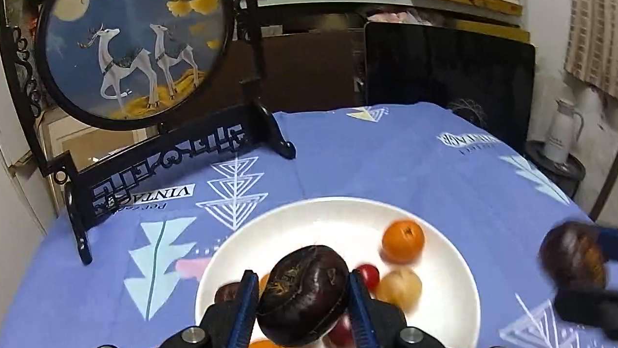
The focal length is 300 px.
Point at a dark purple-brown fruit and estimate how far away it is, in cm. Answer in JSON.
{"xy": [300, 297], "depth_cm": 10.2}
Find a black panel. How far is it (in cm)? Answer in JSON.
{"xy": [449, 72], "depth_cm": 108.3}
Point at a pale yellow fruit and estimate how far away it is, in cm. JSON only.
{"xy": [399, 287], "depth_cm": 24.4}
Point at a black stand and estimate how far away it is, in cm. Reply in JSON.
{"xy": [135, 30], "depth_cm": 31.8}
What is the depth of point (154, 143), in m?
0.416
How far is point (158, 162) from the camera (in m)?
0.436
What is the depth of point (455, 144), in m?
0.504
